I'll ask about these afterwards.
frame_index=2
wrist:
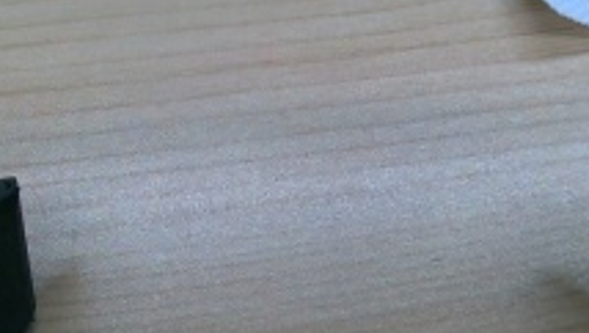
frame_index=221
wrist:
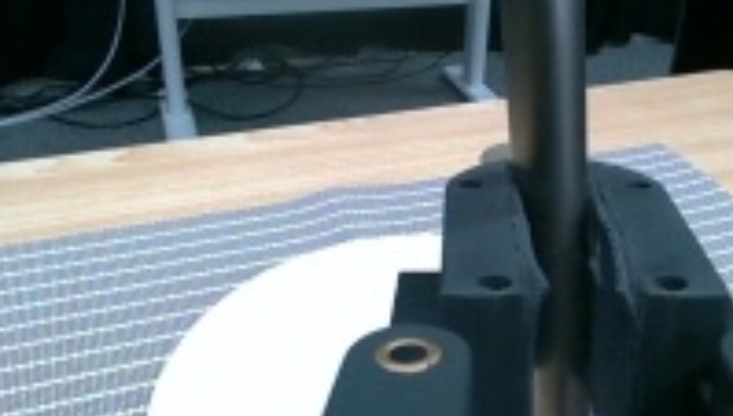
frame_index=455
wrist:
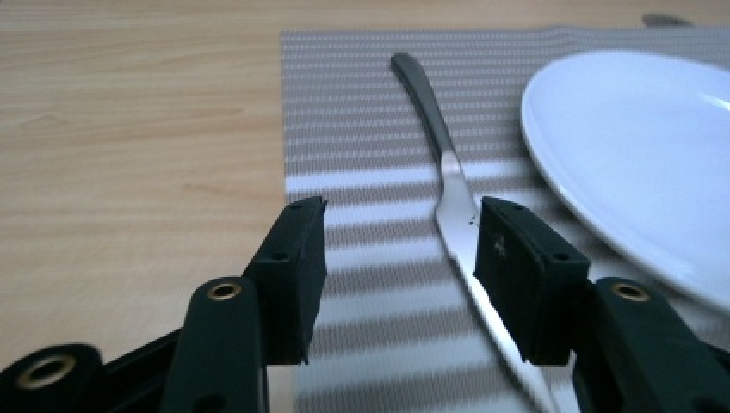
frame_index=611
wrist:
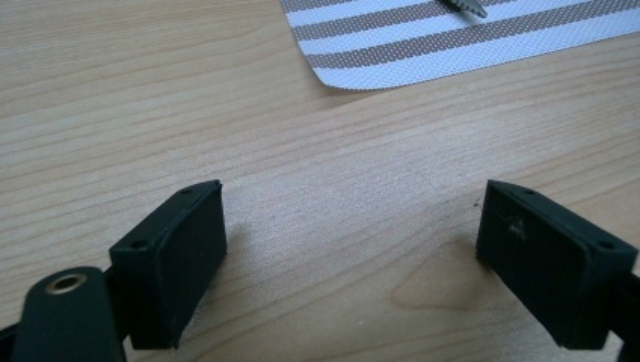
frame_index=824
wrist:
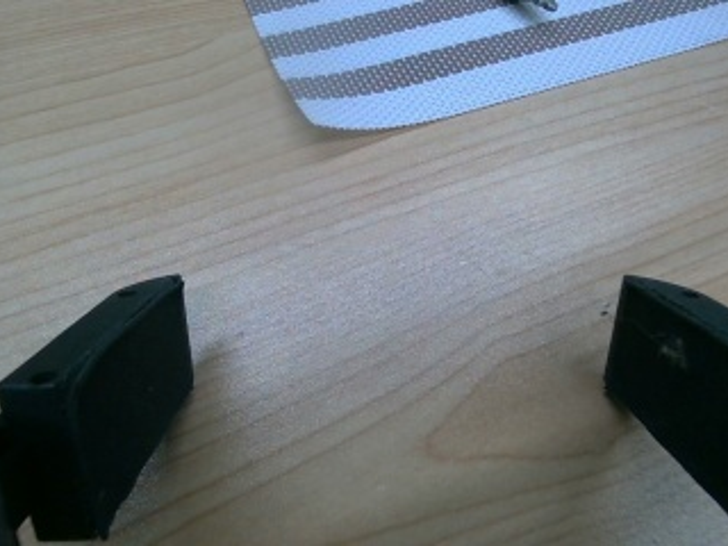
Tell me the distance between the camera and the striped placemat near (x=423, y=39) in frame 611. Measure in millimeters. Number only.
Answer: 148
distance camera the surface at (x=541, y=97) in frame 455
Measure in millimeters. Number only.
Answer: 221
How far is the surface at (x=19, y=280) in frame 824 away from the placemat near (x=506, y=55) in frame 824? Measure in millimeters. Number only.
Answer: 142
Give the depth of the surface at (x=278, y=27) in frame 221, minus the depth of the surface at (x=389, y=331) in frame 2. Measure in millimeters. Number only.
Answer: 2063
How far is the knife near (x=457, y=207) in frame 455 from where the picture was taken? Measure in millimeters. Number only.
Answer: 181
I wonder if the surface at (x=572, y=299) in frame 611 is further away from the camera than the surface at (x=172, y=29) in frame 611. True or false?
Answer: False.
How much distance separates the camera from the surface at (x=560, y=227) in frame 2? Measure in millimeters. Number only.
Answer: 106
